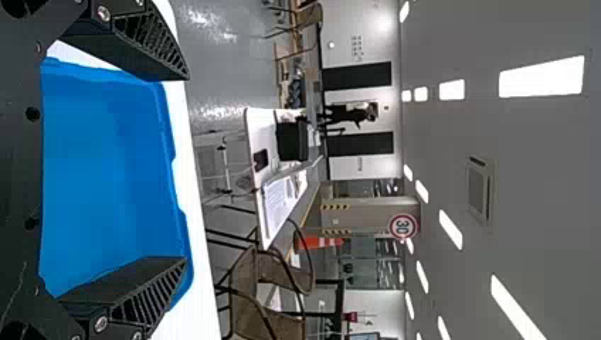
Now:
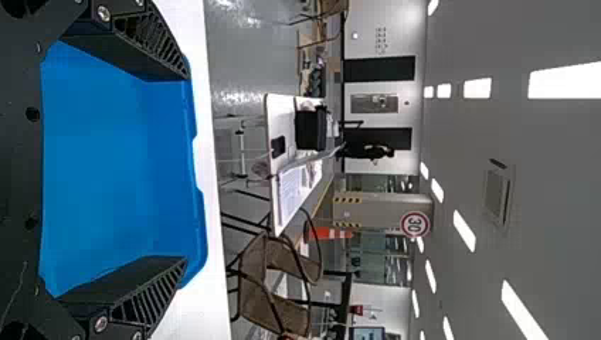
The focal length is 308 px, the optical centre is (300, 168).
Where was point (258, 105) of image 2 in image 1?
[239, 119]
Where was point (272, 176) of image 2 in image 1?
[257, 189]
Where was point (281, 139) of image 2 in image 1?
[263, 152]
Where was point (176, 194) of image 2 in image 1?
[158, 217]
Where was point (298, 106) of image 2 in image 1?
[278, 119]
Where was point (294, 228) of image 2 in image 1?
[282, 240]
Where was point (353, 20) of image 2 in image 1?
[328, 30]
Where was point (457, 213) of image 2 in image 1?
[442, 212]
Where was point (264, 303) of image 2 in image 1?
[257, 319]
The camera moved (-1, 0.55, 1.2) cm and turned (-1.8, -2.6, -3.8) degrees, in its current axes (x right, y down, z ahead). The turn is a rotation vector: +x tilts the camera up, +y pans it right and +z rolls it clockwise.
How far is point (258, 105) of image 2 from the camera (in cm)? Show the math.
Match in image 1: (239, 119)
Lens distortion: small
With the camera's turn undone = (239, 119) rotated by (1.8, 2.6, 3.8) degrees = (257, 106)
Disparity in x = 257 - 258 = -1 px, too small to triangulate
Depth ≈ 315.6 cm
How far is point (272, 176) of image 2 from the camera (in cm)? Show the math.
Match in image 1: (257, 189)
Lens distortion: small
With the camera's turn undone = (257, 189) rotated by (1.8, 2.6, 3.8) degrees = (270, 177)
Disparity in x = 270 - 272 = -2 px, too small to triangulate
Depth ≈ 123.1 cm
